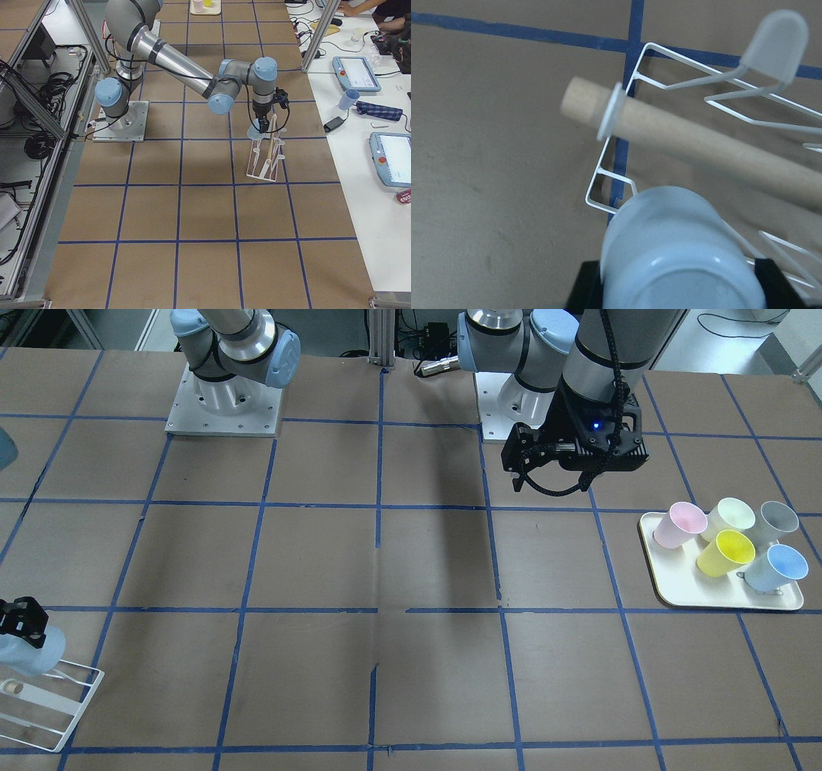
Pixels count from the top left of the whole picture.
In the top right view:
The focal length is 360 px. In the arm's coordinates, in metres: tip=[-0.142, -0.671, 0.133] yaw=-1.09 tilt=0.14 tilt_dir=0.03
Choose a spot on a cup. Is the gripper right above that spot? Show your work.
Cup: at (675, 258)
Going straight down, the gripper lands at: (676, 279)
Error right in the image ≈ -0.004 m
Error up in the image ≈ 0.017 m
Image right, in the arm's axes = (cos(yaw), sin(yaw)) = (cos(-1.09), sin(-1.09)) = (0.462, -0.887)
Image up, in the arm's axes = (-sin(yaw), cos(yaw)) = (0.887, 0.462)
Move = error right × image right + error up × image up = -0.004 × (0.462, -0.887) + 0.017 × (0.887, 0.462) = (0.013, 0.011) m
Goal = tip + move = (-0.142, -0.671) + (0.013, 0.011) = (-0.129, -0.660) m
Distance to move = √(0.013² + 0.011²) = 0.017 m
Lined up (within 0.02 m)? 0.017 < 0.02, so yes
